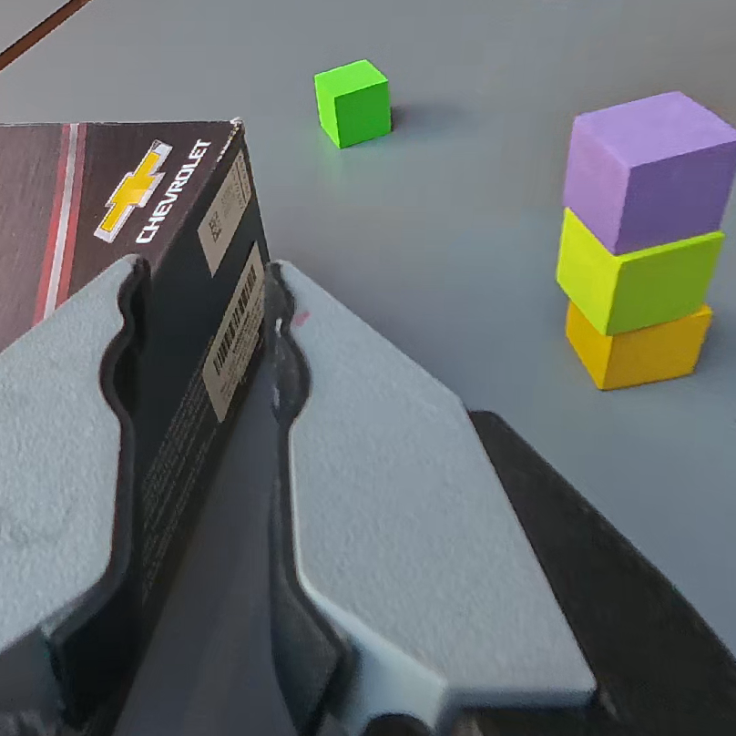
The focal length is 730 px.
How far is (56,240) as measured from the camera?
178 mm

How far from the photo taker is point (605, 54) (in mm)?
364

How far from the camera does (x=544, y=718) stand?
0.223 feet

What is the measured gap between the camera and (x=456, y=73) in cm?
36.6

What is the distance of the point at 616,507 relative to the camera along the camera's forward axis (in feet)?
0.67

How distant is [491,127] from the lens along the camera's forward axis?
331 mm

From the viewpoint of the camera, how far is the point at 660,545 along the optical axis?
19.7 cm
